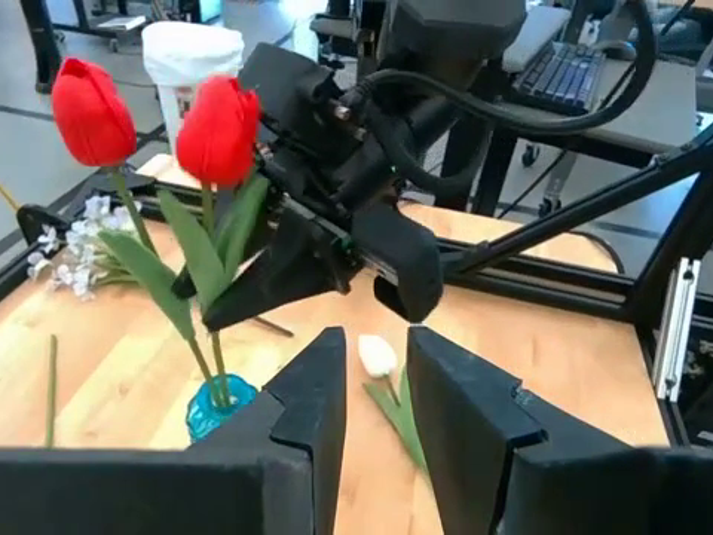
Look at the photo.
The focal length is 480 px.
**Scanning the image column by column from left to right, which do you reach first, the blue vase seen at (202, 409) or the red flower seen at (91, 112)?
(A) the blue vase (B) the red flower**
B

**Should the gripper head left in the camera's view if it wants to get sideways closer to the broad green leaf seen at (140, 260)?
(A) no (B) yes**
B

**To drag a selection box from the center of the broad green leaf seen at (140, 260) to the center of the red flower seen at (91, 112) in top-origin pixel coordinates, would the y displacement be positive or negative?
(A) positive (B) negative**
B

**Which way should the broad green leaf seen at (140, 260) slide to reach the farther side edge of the photo, right or left?
(A) right (B) left**
A

**Would moving the gripper rightward in the image take it from the blue vase seen at (202, 409) toward the red flower seen at (91, 112)?
(A) yes (B) no**
B

